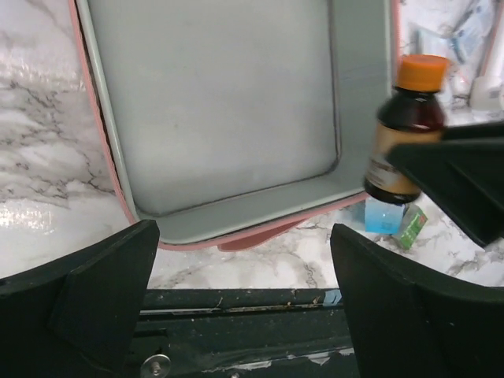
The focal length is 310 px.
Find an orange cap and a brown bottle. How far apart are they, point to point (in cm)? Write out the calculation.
Orange cap: at (422, 71), depth ~ 18.2 cm
Brown bottle: at (412, 117), depth ~ 19.4 cm
Offset across the image ~ 2.5 cm
Depth offset = 19.4 - 18.2 = 1.2 cm
Distance = sqrt(offset across the image**2 + depth offset**2) = sqrt(2.5**2 + 1.2**2) = 2.8 cm
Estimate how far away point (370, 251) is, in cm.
10.3
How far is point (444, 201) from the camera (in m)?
0.19
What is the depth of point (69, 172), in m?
0.25
